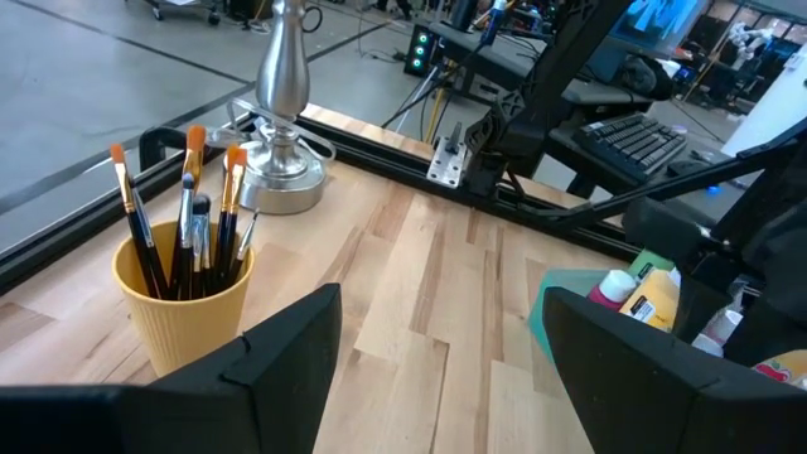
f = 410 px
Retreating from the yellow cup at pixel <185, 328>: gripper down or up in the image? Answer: up
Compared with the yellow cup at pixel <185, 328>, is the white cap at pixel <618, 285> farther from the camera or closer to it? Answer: farther
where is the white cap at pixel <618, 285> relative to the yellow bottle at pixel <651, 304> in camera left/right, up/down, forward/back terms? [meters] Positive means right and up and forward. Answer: (0.000, 0.009, 0.053)
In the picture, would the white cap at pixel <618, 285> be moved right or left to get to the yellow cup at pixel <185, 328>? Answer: left
